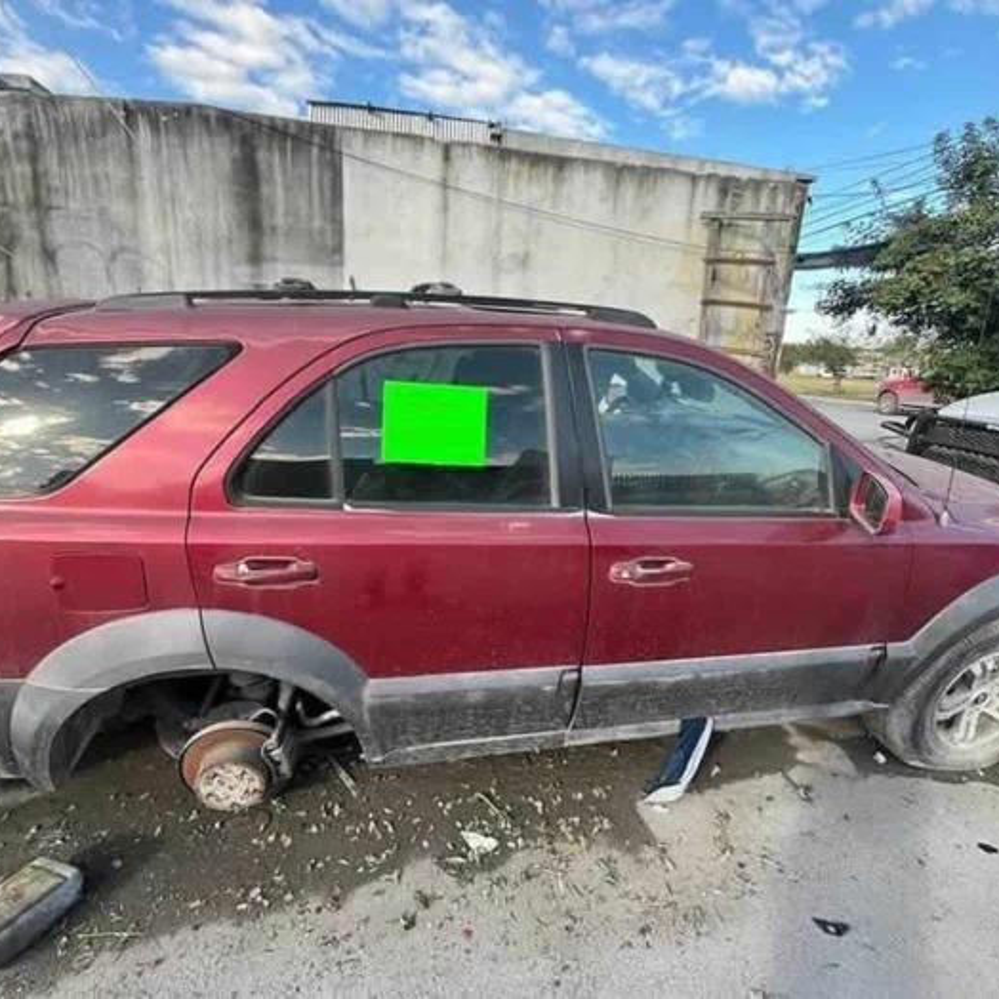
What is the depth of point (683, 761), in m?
2.331
